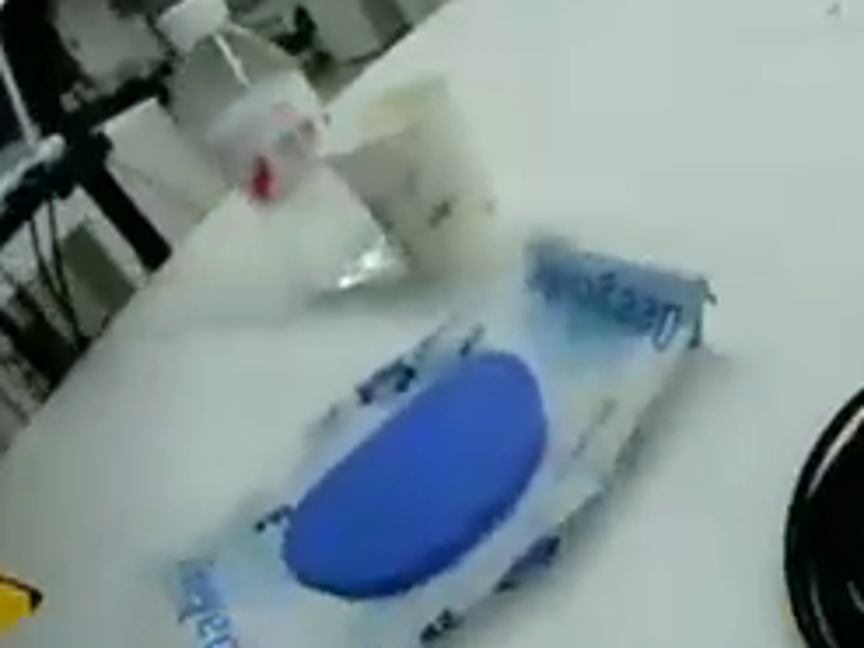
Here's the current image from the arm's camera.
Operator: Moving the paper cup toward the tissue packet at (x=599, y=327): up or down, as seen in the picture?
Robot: down
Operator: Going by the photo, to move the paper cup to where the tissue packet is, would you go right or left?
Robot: right
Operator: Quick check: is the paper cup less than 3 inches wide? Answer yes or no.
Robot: Yes
